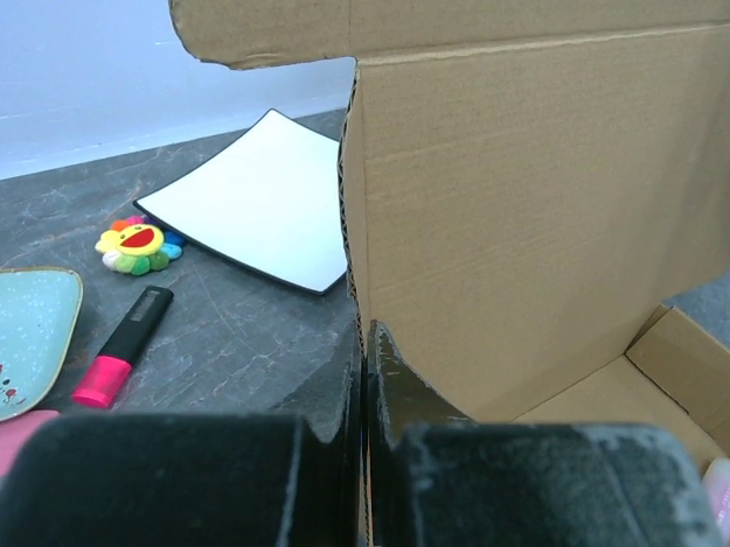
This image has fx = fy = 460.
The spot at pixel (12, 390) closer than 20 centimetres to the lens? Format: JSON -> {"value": false}
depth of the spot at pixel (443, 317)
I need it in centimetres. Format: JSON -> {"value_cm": 19.4}
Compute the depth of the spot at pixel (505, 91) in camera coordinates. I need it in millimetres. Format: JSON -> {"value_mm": 157}
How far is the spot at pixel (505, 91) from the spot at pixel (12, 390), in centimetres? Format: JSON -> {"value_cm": 35.6}
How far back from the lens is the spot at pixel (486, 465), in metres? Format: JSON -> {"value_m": 0.031}
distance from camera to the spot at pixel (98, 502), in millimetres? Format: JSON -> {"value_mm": 30}
